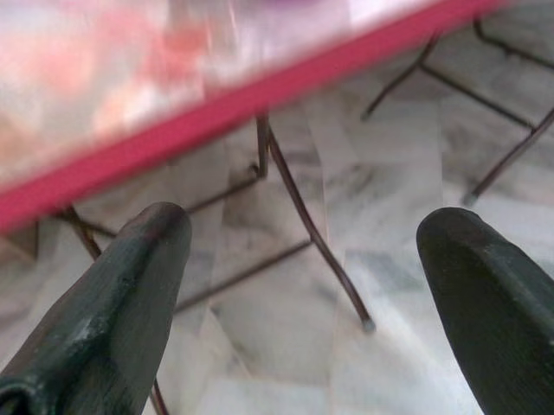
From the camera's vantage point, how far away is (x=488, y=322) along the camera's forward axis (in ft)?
0.22

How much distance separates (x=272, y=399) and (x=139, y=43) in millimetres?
730

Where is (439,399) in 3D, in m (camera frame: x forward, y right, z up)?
(0.682, 0.308, -0.380)

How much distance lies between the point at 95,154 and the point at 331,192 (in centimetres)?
95.4

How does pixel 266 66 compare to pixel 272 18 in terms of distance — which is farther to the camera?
pixel 272 18

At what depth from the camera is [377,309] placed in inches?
32.06

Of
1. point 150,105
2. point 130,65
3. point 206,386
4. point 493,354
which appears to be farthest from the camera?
point 206,386

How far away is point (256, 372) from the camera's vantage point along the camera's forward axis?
77.1cm

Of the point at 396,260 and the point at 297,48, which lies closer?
the point at 297,48

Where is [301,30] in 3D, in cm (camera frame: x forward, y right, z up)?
(18.1, 1.1, 8.9)

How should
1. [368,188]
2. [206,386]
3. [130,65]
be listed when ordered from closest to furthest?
[130,65]
[206,386]
[368,188]

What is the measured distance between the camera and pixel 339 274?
79.8 centimetres

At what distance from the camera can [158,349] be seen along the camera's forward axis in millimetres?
75

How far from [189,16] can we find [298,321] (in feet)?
2.39

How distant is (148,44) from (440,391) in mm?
776

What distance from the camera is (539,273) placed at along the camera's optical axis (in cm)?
6.7

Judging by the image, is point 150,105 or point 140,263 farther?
point 150,105

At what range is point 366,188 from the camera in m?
1.06

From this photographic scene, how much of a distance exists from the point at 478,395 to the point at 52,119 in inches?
7.62

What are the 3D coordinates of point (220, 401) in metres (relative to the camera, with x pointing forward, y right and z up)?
(0.746, -0.128, -0.419)

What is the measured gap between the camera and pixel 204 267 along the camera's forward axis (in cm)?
94.6

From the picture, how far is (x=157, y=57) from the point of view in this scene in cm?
19.0

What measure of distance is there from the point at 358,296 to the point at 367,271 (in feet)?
0.30
